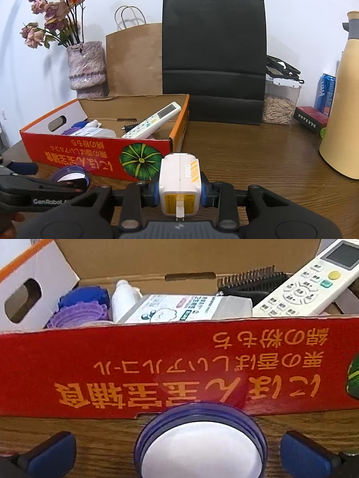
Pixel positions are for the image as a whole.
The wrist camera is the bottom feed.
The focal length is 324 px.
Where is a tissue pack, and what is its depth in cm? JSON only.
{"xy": [181, 309], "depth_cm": 21.3}
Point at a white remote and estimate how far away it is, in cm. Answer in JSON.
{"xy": [320, 282], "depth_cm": 22.8}
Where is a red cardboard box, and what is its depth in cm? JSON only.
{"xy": [181, 369], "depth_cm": 16.6}
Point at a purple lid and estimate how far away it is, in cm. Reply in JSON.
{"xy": [199, 461], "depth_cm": 15.3}
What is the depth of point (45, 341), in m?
0.158
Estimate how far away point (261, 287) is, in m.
0.307
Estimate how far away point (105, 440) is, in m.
0.184
